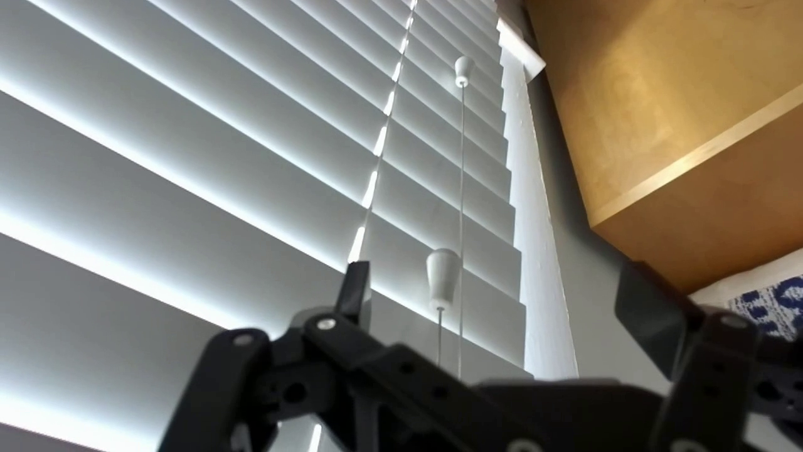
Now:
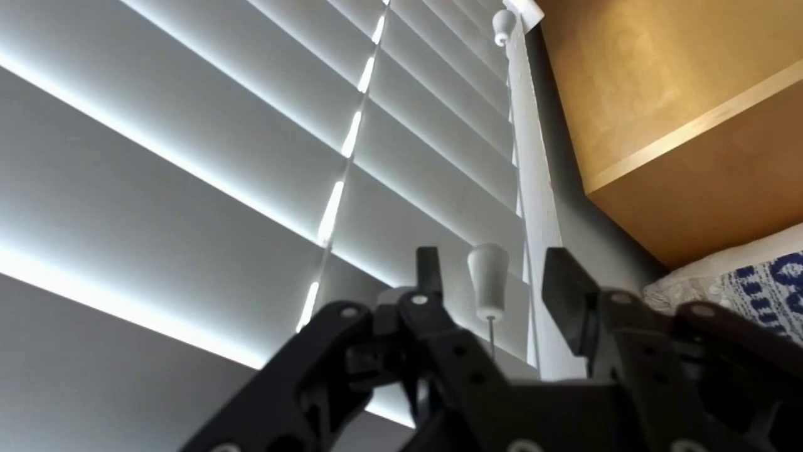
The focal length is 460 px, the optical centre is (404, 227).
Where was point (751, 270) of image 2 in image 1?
[756, 294]
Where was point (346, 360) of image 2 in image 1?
on the gripper
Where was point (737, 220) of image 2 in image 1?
[739, 247]
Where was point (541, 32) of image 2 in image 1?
[546, 78]
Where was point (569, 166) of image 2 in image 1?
[575, 201]
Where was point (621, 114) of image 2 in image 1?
[620, 152]
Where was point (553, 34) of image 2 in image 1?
[556, 79]
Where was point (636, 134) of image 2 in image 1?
[634, 170]
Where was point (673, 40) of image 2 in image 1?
[664, 83]
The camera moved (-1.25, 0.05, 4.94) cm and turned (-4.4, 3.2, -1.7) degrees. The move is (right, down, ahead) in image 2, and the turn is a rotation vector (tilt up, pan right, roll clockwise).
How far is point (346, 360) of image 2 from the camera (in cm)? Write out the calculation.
Same point in image 1: it moves with the camera, so can't triangulate
Depth ≈ 10.9 cm
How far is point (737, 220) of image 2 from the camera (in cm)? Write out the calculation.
Same point in image 1: (739, 247)
Lens distortion: small
With the camera's turn undone = (739, 247) rotated by (4.4, -3.2, 1.7) degrees = (701, 221)
Parallax in x = 701 − 737 = -36 px
Pixels from centre = 701 − 404 = 297 px
Depth = (focal length × move right − pixels from centre × move ahead) / parallax = (460 × (-1.25) − 297 × 4.94) / (-36) = (-575 − 1467.18) / (-36) = -2042.18 / (-36) = 56.7 cm
